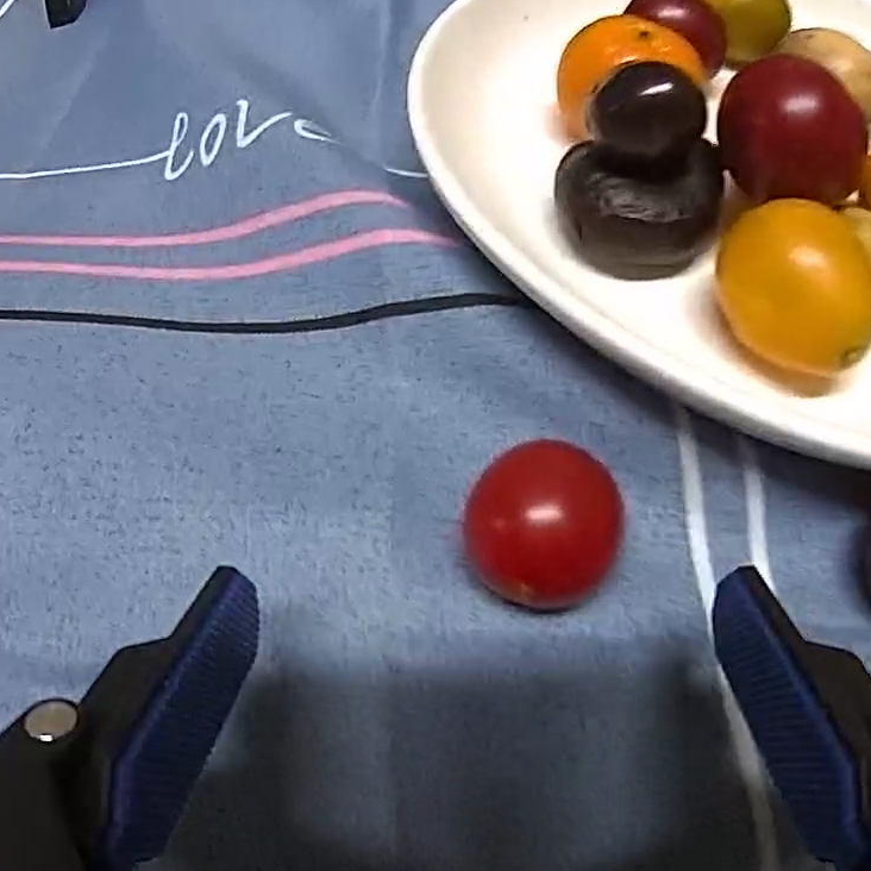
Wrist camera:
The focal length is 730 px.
If we want the red fruit at x=790, y=133 and the small red tomato at x=545, y=505 less likely to touch, which way should the small red tomato at x=545, y=505 be nudged sideways in the picture, right or left?
a. left
b. right
a. left
Which way do you tap the small red tomato at x=545, y=505, right or left in this view, to close the gap between it and the red fruit at x=790, y=133?
a. left
b. right
b. right
In image coordinates where y increases downward, which object has the bigger y value: the red fruit at x=790, y=133 or the small red tomato at x=545, y=505?
a. the small red tomato
b. the red fruit
a. the small red tomato
